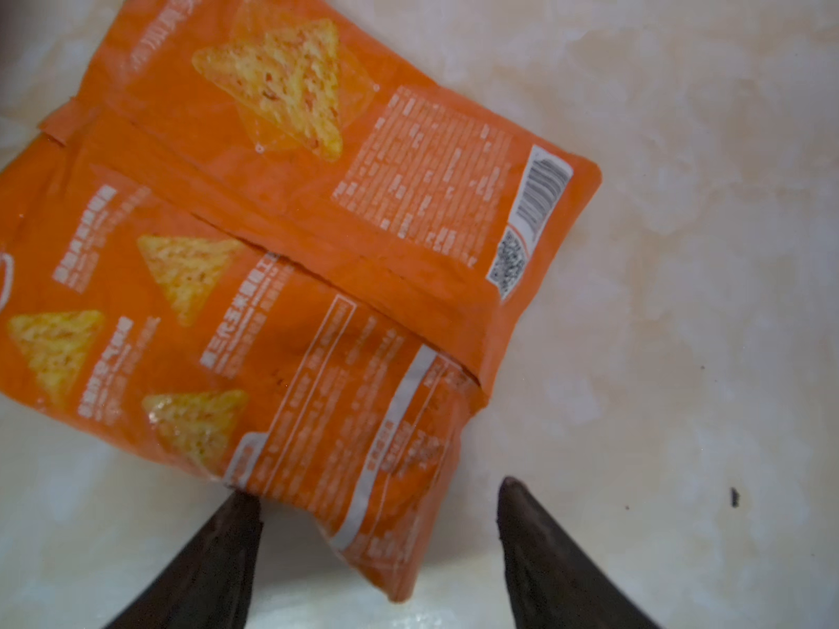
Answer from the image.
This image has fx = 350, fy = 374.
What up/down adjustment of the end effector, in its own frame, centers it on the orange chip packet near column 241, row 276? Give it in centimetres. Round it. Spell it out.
up by six centimetres
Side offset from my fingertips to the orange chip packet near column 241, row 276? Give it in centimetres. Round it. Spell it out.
left by three centimetres
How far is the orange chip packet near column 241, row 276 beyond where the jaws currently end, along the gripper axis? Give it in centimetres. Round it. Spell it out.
one centimetre
